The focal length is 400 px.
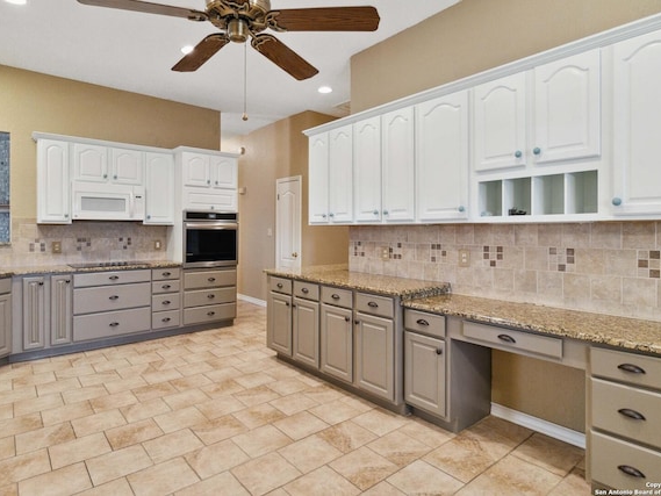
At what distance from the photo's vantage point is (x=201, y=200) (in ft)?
16.7

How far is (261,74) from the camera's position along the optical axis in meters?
4.53

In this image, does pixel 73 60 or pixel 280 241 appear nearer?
pixel 73 60

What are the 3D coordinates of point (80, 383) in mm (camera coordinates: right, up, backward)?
(-2161, -1176, -3405)

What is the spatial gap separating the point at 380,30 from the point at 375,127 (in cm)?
95

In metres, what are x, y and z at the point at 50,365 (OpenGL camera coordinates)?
(-2.76, -1.15, -3.87)

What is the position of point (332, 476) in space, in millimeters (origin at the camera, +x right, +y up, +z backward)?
(13, -1242, -2163)

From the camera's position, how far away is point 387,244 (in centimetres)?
368

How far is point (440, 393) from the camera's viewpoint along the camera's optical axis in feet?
8.45

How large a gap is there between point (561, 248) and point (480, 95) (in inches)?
43.4

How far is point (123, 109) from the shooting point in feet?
16.5

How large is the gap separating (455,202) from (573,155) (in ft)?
2.51

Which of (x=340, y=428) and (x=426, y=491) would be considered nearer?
(x=426, y=491)

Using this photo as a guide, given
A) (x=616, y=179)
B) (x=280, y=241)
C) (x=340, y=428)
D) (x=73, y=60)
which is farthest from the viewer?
(x=280, y=241)

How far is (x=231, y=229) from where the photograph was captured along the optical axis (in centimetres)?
530

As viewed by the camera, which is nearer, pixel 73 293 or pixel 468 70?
pixel 468 70

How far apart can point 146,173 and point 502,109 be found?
4104 mm

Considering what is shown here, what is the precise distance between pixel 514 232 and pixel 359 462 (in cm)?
179

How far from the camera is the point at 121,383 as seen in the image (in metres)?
3.42

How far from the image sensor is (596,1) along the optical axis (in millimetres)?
2415

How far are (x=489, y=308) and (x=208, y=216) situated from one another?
12.2 ft

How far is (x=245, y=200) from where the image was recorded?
717 cm

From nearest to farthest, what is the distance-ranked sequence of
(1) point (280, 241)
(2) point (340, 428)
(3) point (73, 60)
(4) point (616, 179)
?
(4) point (616, 179) → (2) point (340, 428) → (3) point (73, 60) → (1) point (280, 241)
